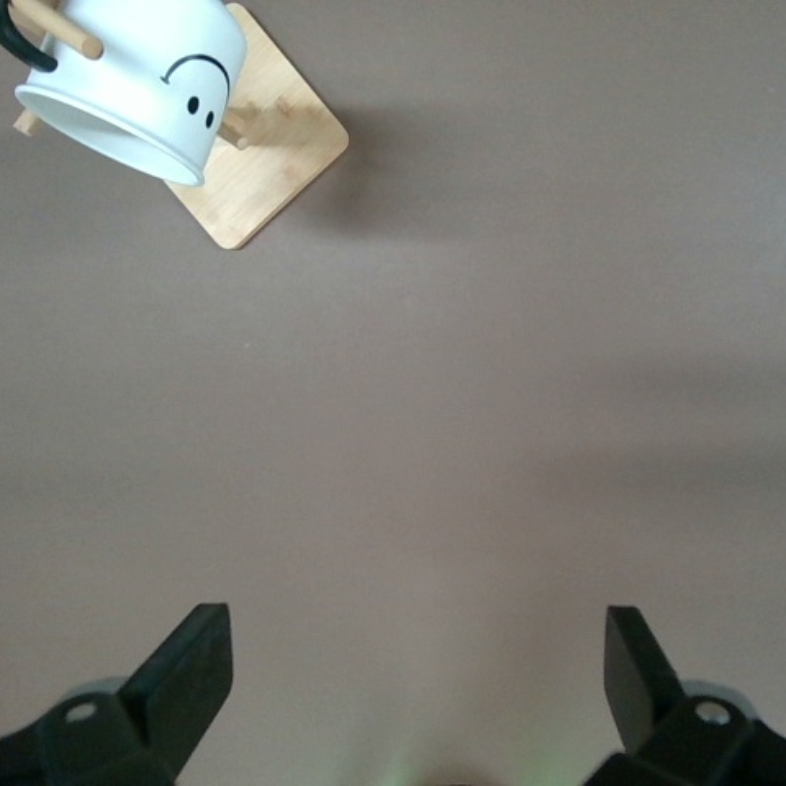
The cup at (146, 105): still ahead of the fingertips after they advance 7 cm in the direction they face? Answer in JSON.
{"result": true}
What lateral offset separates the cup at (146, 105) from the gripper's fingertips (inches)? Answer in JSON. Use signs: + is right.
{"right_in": -5.8}
